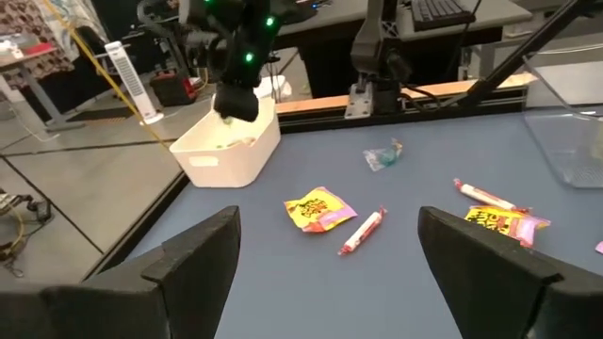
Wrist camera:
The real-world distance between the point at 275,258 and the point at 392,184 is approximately 20 cm.
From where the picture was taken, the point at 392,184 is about 44 cm away.
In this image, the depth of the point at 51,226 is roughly 224 cm.
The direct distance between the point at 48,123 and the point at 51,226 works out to 297 cm.
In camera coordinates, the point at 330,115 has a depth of 66 cm.
